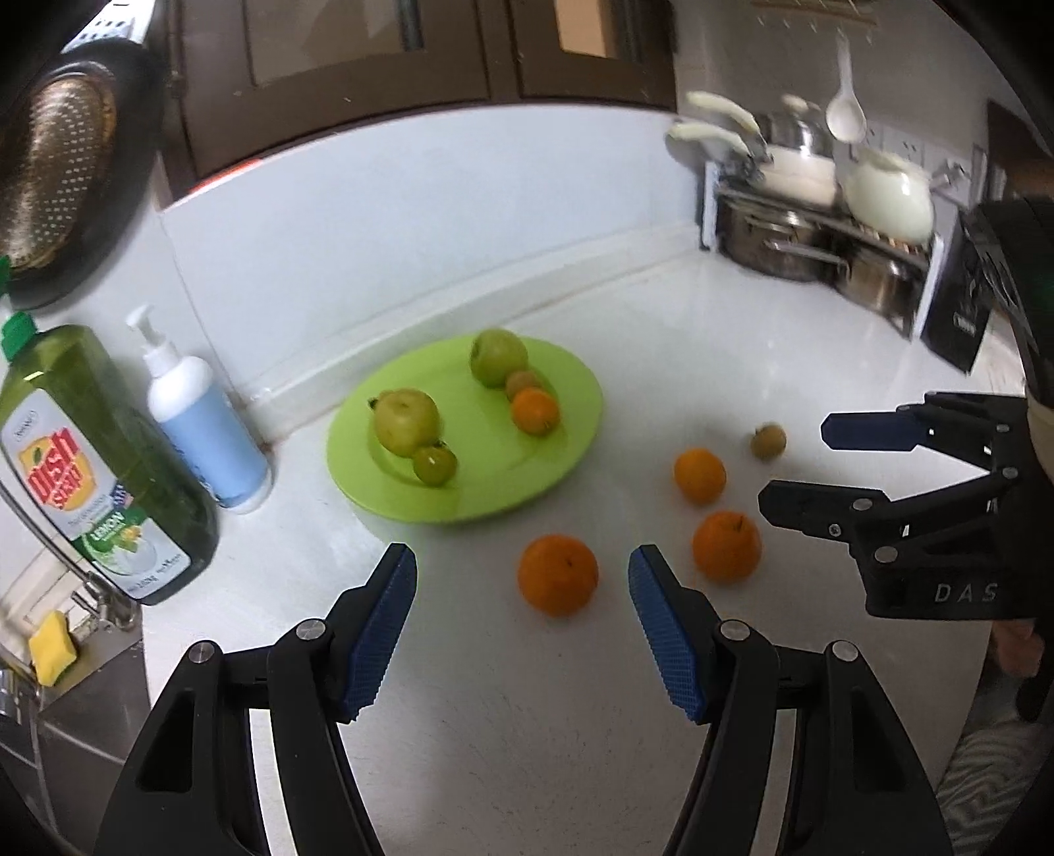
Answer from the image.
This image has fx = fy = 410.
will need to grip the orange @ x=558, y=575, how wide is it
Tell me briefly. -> Looks like 4.0 cm.
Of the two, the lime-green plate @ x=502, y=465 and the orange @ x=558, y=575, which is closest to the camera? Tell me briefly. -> That's the orange.
